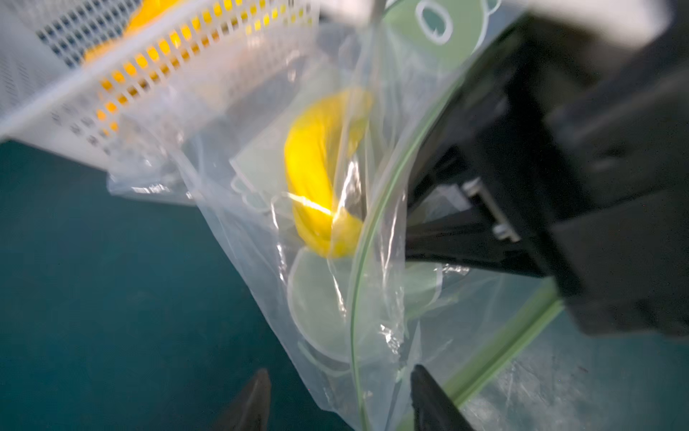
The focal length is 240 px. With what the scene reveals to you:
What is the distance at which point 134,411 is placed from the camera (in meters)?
0.18

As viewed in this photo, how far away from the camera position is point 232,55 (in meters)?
0.24

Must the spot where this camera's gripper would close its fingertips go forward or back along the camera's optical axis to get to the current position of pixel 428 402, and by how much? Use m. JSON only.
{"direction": "back", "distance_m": 0.023}

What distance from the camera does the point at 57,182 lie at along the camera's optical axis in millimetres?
268

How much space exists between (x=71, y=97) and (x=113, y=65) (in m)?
0.04

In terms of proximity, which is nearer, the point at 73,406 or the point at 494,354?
the point at 494,354

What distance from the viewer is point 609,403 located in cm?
14.4

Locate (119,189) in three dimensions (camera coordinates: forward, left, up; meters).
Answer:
(0.249, 0.230, 0.033)

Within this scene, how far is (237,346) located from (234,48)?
0.25m

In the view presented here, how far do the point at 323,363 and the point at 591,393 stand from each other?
0.17 meters

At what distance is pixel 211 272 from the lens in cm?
20.8

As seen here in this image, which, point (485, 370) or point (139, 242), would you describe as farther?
point (139, 242)

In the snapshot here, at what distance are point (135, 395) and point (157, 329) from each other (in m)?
0.04

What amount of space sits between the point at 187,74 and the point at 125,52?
0.05m

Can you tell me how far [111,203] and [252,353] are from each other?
214 mm

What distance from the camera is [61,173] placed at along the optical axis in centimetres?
27.3

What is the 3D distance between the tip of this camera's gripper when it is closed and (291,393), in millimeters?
101

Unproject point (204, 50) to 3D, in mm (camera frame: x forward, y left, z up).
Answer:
(217, 123, 145)

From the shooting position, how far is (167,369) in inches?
7.30

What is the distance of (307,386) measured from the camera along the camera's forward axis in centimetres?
16.9

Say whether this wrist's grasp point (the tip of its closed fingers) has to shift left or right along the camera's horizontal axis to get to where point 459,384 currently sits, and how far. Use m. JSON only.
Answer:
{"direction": "right", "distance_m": 0.078}

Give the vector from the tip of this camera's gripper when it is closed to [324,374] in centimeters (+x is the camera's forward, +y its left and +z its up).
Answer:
(7.4, 1.2, -4.9)

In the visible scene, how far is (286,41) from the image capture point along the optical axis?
260 mm

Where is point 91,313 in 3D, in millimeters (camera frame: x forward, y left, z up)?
(209, 218, -73)

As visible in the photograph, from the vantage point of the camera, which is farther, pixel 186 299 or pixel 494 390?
pixel 186 299
